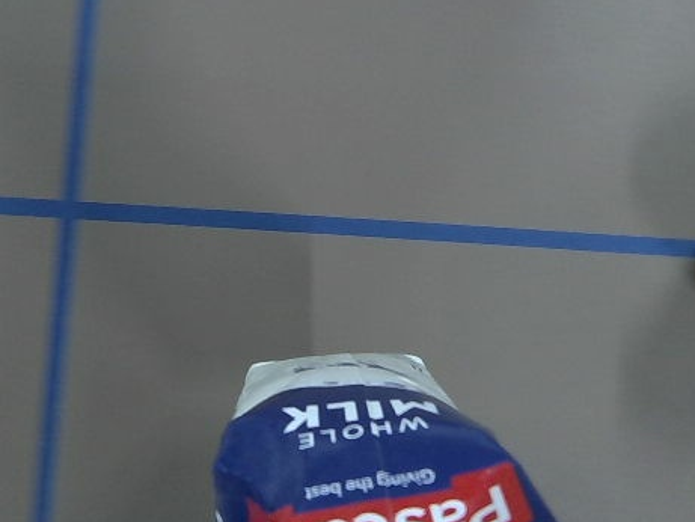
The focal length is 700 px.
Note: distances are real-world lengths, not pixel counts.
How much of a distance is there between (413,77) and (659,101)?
141 mm

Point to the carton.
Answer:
(386,491)

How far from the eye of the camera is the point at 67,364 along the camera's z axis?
390mm

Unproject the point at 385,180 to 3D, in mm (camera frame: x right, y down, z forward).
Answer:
(21, -46, 398)

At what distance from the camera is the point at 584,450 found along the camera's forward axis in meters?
0.406

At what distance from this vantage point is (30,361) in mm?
389

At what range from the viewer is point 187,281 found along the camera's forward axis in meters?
0.392

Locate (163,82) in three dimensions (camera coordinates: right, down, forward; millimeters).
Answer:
(-103, -100, 390)

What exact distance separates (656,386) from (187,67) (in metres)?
0.322

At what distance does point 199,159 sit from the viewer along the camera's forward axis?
39.1 centimetres

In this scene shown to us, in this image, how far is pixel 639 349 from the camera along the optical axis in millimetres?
406

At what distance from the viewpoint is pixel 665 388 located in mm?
407

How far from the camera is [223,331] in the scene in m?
0.394

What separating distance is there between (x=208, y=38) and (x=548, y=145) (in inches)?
7.91

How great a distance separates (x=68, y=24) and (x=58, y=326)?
0.169 meters
